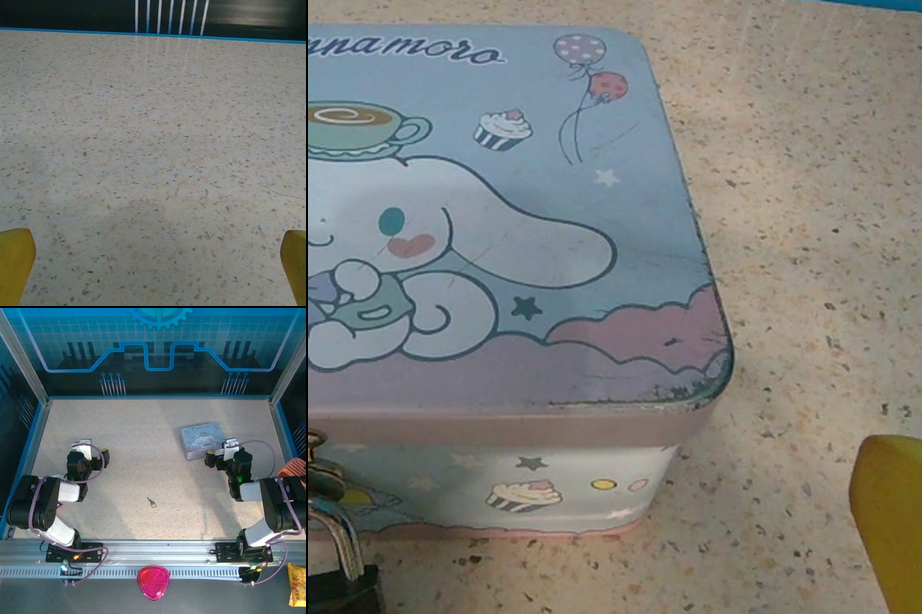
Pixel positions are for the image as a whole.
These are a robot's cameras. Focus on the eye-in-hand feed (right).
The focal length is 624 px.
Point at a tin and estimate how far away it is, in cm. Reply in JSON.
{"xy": [340, 218], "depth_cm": 13.3}
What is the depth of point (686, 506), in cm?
16.7
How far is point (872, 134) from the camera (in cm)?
28.6
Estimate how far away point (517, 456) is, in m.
0.122
